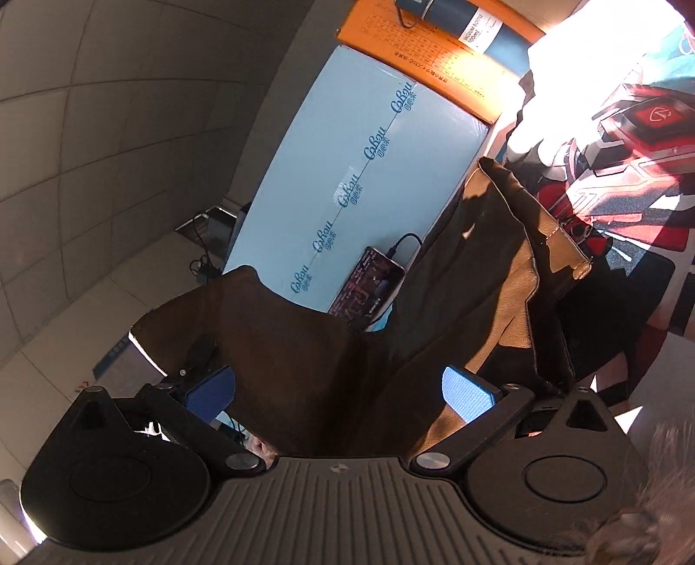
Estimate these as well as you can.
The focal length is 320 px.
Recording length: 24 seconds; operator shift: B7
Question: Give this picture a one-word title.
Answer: Clutter

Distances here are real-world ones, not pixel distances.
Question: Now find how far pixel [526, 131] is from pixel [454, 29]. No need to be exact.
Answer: 22 cm

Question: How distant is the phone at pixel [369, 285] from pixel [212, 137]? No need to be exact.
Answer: 346 cm

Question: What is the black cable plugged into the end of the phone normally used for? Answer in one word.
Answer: Charging

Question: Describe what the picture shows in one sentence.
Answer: A tilted view past a black gripper shows a brown piece of material in front of a light blue box, with an orange box above it and a red, black and white robot-like graphic to the right.

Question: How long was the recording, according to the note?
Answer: The recording was 24 seconds long.

